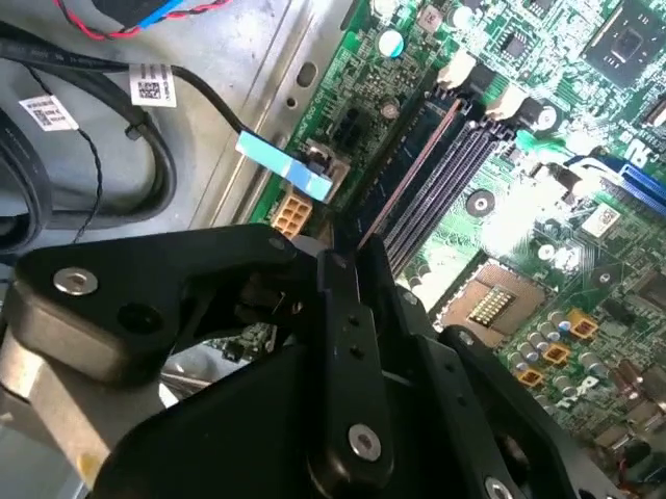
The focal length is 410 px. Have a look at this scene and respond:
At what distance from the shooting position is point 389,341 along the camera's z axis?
10.4 cm

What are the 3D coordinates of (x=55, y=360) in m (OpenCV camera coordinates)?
(-0.044, 0.018, 0.064)

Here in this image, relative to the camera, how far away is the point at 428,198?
0.525 feet

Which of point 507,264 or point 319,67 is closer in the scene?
point 319,67

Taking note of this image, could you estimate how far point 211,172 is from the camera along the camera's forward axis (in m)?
0.17

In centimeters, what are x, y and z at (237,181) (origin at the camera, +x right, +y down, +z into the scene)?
(-3.9, -2.8, 17.1)

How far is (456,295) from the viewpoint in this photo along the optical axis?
0.616 ft

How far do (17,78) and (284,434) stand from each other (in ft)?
0.53

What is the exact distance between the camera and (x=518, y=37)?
13.9 cm

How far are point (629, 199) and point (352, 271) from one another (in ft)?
0.43

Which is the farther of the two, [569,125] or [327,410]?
[569,125]

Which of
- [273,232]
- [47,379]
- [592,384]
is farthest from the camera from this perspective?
[592,384]

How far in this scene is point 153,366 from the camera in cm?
6.7

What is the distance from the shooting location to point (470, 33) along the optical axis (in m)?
0.14

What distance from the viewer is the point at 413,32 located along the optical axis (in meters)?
0.14

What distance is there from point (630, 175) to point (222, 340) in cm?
18.6

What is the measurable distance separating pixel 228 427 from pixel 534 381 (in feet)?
0.63

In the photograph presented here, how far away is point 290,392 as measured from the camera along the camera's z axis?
75 mm

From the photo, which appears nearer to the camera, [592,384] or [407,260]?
[407,260]

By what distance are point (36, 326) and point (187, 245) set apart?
0.03m

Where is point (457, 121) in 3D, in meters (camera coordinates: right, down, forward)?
(0.045, -0.046, 0.148)

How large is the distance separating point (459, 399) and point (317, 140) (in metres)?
0.10

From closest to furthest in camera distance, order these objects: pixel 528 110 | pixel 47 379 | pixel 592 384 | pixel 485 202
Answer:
pixel 47 379
pixel 528 110
pixel 485 202
pixel 592 384
